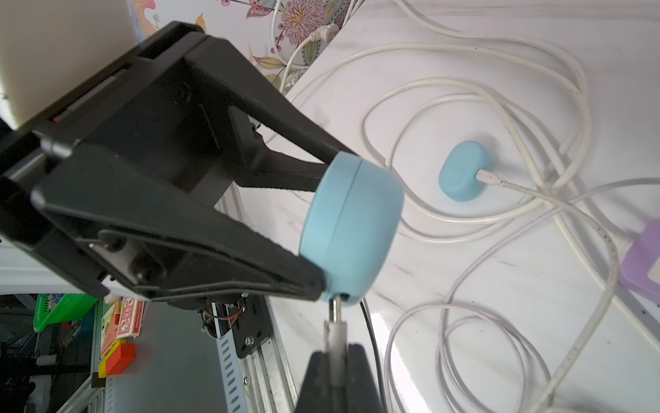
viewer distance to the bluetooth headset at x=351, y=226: 9 cm
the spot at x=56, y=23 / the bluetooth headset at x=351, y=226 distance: 10 cm
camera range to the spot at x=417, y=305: 34 cm
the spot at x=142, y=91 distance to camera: 10 cm
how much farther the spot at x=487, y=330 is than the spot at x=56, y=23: 21 cm
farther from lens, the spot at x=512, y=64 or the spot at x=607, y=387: the spot at x=512, y=64
